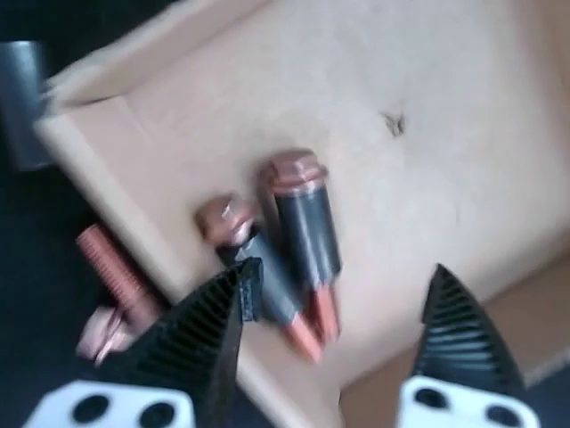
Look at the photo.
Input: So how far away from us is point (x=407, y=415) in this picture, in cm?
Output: 7.2 centimetres
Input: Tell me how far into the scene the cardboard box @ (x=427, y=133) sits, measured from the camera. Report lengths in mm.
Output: 165 millimetres
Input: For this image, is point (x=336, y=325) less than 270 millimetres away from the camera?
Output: yep
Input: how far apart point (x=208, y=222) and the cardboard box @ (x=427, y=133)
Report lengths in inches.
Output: 3.7 inches
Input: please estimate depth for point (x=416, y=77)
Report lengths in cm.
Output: 15.7 centimetres
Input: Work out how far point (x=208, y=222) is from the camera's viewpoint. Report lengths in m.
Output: 0.152 metres
